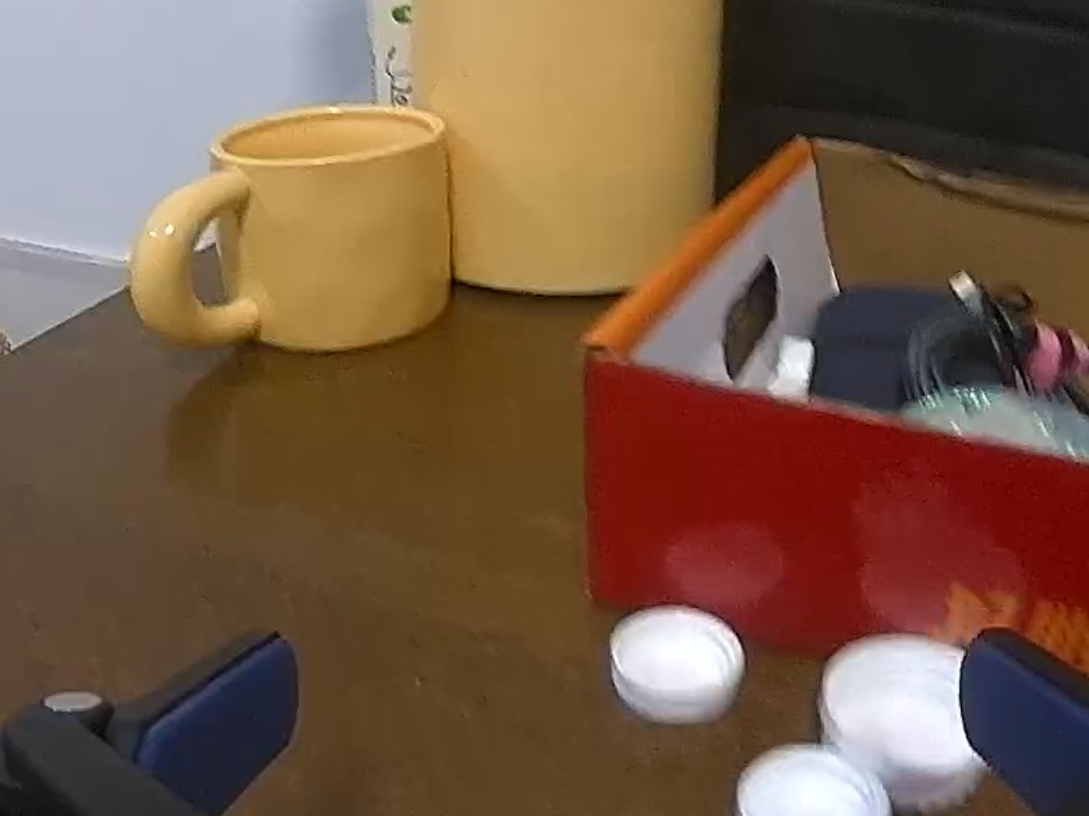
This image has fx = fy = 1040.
Between the yellow mug and the small cap at <679, 661>, the tinier object in reality is the small cap.
Measured against the small cap at <679, 661>, the yellow mug falls to the left in the image.
In image terms, the vertical direction the small cap at <679, 661> must move to reach the yellow mug is up.
